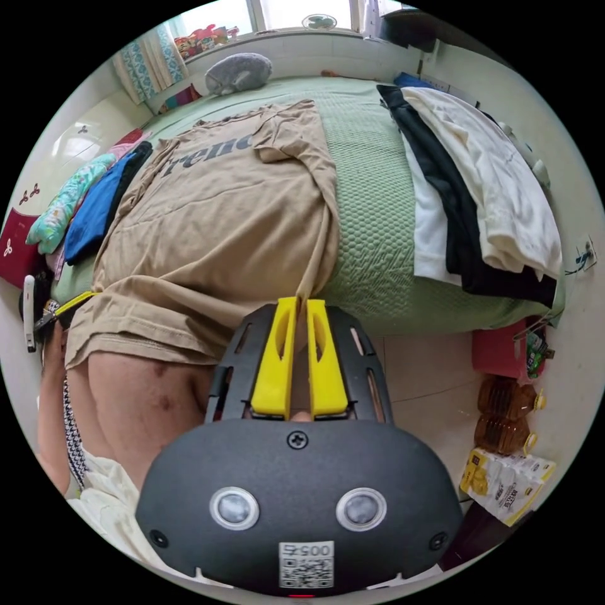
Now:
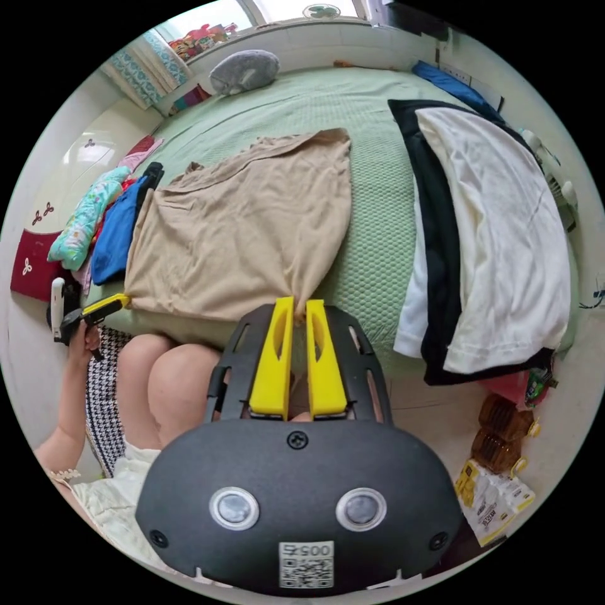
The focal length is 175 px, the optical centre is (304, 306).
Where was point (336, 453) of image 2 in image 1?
on the gripper
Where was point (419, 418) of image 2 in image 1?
[419, 411]
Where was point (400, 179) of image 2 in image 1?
[390, 143]
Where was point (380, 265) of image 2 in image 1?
[384, 195]
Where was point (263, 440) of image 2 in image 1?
on the gripper
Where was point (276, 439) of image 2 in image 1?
on the gripper
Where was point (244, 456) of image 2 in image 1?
on the gripper
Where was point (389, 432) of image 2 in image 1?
on the gripper
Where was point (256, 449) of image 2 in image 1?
on the gripper
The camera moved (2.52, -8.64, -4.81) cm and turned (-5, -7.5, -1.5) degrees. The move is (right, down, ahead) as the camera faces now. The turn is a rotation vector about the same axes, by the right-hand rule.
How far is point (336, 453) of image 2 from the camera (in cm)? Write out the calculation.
Match in image 1: it moves with the camera, so can't triangulate
Depth: about 4.1 cm
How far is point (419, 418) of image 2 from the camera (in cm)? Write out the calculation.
Match in image 1: (419, 411)
Lens distortion: too large to triangulate
Depth: about 51.6 cm
